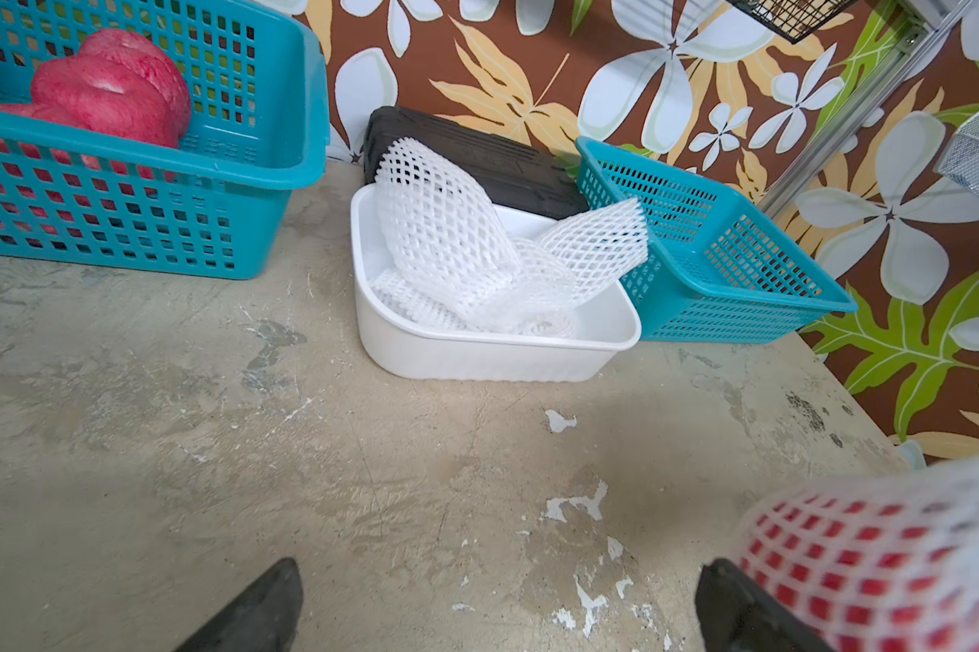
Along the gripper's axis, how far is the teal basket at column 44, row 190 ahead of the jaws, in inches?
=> 6.4 inches.
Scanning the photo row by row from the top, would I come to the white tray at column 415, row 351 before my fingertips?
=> Yes.
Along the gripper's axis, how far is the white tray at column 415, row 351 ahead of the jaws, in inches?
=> 7.1 inches.
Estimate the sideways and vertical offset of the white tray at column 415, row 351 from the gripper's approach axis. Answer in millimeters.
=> 58 millimeters left and 33 millimeters down.
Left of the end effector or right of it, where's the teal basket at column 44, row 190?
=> Left.
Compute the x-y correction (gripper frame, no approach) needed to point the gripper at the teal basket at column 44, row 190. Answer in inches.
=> 9.4 inches left and 2.5 inches up.
